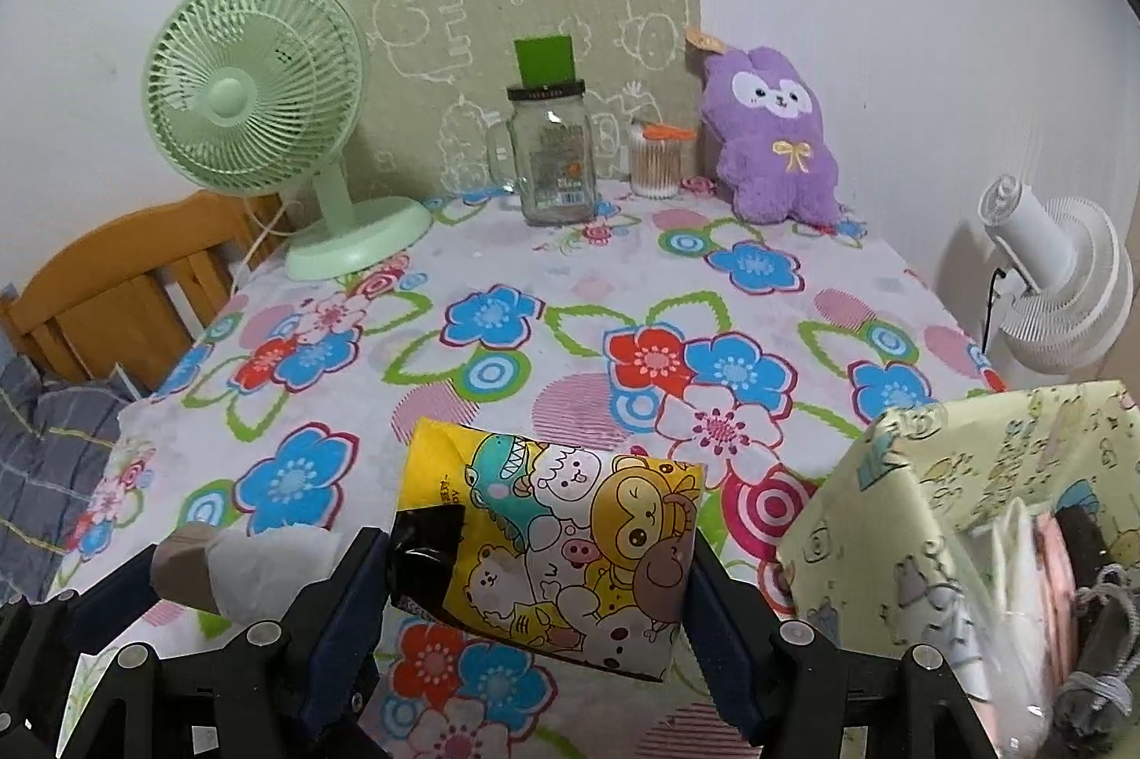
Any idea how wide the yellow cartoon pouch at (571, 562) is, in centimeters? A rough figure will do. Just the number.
5
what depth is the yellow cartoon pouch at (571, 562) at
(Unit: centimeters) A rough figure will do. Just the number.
10
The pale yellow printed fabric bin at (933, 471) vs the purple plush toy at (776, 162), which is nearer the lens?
pale yellow printed fabric bin
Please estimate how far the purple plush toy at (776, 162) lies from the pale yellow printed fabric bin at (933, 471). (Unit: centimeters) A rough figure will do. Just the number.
38
